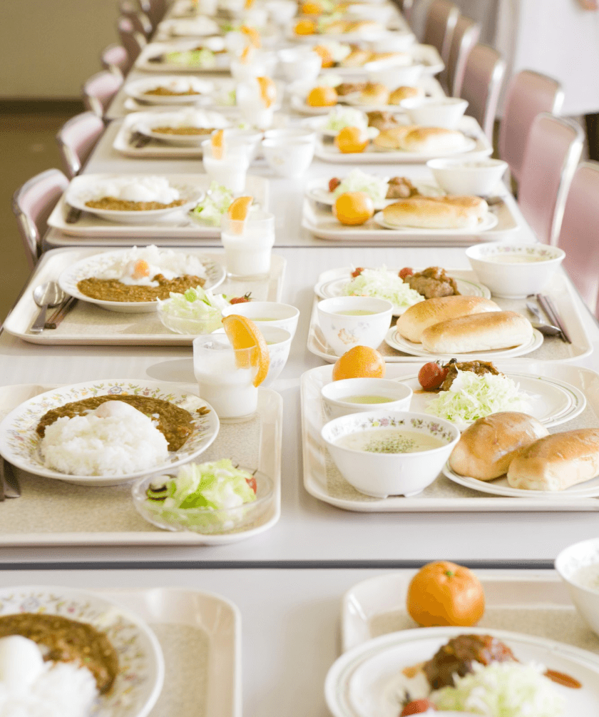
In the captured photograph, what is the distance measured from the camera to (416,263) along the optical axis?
1.83 metres

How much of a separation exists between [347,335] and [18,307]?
615 millimetres

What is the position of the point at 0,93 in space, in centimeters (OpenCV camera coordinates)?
(-261, -231, 759)

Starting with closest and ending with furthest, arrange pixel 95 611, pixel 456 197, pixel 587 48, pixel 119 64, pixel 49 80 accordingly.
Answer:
1. pixel 95 611
2. pixel 456 197
3. pixel 119 64
4. pixel 587 48
5. pixel 49 80

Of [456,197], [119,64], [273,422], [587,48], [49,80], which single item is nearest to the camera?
[273,422]

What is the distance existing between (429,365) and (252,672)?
613 mm

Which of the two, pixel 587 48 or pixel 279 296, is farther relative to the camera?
pixel 587 48

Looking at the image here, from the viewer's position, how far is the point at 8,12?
7.42m

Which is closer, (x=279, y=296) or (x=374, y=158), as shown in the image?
(x=279, y=296)

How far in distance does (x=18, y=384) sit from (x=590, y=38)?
5667mm

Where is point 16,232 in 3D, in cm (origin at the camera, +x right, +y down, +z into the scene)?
(-161, -72, 496)

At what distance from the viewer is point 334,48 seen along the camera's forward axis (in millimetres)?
3986

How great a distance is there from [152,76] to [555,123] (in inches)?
73.5

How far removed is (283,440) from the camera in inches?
47.1

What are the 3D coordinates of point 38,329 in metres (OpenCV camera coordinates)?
(-0.45, -0.05, 1.50)

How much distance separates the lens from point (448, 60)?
4.68 meters

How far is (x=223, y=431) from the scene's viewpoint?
3.95ft

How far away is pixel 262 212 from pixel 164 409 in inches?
32.7

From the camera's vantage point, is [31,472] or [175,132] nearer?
[31,472]

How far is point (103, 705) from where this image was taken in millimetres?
704

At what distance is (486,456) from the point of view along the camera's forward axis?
1.05 metres

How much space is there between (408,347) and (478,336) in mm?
117

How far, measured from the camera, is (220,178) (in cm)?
223
